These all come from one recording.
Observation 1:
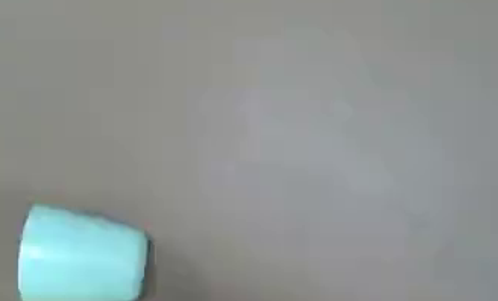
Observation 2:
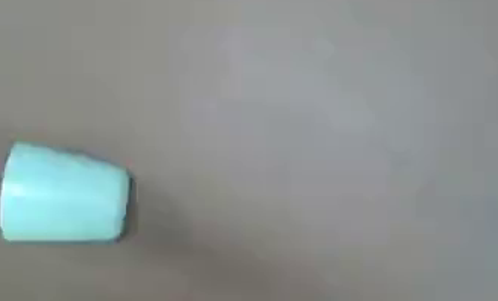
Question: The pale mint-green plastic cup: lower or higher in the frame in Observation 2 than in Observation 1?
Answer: higher

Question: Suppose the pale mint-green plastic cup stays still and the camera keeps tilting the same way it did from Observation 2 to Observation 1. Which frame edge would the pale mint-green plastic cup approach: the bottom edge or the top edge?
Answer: the bottom edge

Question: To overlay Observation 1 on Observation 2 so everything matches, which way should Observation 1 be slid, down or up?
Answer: up

